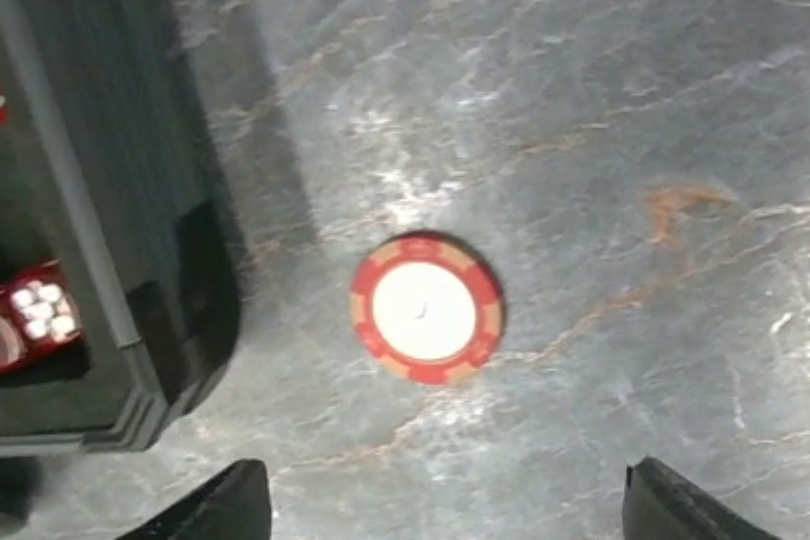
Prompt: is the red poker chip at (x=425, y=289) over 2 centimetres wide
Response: Yes

